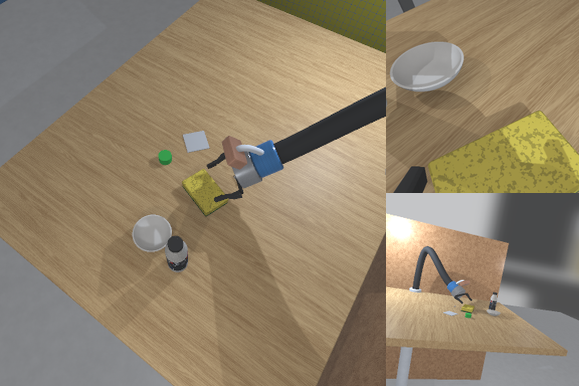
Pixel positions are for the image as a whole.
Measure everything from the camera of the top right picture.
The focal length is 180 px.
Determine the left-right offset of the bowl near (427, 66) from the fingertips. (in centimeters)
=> left by 9.7cm
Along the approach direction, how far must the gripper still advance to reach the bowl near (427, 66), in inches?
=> 6.9in
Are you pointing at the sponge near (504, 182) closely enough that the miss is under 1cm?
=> no
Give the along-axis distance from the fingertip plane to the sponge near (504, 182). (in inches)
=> 0.6in
